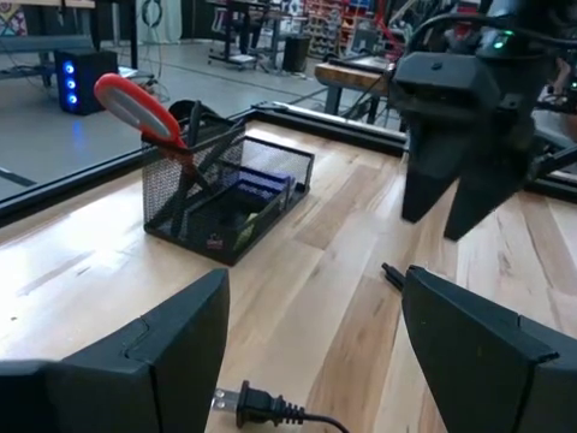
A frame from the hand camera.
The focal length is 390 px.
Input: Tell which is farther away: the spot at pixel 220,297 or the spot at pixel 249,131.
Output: spot at pixel 249,131
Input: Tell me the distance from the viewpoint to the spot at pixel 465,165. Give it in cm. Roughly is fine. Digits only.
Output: 25
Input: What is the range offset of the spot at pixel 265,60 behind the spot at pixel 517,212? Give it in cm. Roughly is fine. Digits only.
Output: 403
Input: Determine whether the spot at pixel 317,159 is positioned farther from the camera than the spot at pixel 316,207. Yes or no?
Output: Yes.
